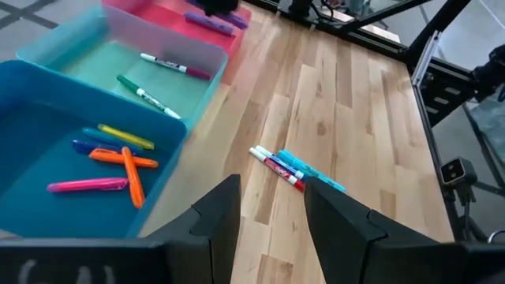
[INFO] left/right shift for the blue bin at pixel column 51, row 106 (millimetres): 312 left
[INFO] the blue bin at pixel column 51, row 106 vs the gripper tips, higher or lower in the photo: higher
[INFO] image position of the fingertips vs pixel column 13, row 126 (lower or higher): lower
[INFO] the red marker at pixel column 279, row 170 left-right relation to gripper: right
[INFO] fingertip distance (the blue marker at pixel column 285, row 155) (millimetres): 314
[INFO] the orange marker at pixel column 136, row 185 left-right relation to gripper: left
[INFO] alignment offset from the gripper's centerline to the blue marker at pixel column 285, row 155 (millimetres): 40 right / 105 down
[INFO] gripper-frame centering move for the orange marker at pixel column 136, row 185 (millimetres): 164 left / 108 down
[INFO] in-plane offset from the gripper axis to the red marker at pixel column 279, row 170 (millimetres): 30 right / 123 down
